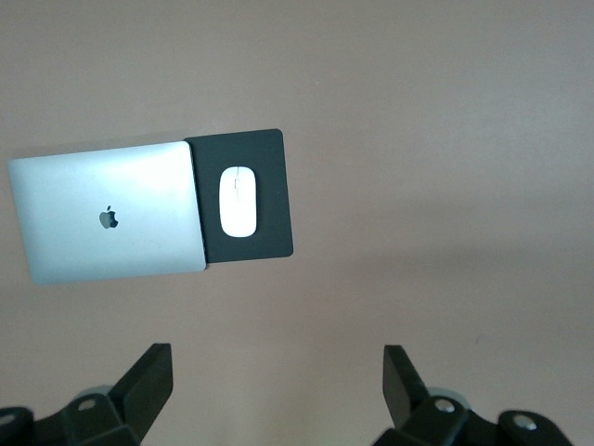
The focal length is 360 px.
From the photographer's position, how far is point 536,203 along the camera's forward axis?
1.908 feet

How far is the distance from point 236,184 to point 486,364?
52.8 centimetres

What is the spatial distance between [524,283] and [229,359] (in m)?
0.521

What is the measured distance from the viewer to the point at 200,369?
0.633 metres

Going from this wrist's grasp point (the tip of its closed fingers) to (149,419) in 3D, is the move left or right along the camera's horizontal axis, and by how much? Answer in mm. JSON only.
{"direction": "left", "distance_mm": 43}

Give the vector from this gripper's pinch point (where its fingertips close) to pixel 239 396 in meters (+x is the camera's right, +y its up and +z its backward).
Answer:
(-0.097, -0.240, -0.475)

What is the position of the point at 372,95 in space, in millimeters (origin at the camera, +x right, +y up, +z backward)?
(114, 206, -561)

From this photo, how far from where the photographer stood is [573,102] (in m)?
0.558

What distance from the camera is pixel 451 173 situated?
1.892 ft

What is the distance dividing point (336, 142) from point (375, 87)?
0.338 ft

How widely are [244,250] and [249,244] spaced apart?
0.041 ft

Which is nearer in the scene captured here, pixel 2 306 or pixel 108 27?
pixel 108 27

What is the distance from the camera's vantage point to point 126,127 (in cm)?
57.4

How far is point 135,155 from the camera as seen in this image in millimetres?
569

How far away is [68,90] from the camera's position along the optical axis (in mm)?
566

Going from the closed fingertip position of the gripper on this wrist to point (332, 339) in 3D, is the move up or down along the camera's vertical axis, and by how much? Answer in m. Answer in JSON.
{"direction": "down", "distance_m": 0.132}

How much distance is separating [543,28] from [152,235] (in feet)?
2.261

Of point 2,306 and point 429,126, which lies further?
point 2,306

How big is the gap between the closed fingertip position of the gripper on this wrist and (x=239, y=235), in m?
0.430

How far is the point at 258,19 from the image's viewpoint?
0.546m

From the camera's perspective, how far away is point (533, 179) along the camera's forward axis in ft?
1.890

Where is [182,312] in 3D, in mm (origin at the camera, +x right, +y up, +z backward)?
(-203, -147, -618)

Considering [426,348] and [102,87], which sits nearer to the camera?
[102,87]

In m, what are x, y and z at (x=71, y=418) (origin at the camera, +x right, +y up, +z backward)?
(-0.063, -0.052, -0.098)

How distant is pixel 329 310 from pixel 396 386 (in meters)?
0.492
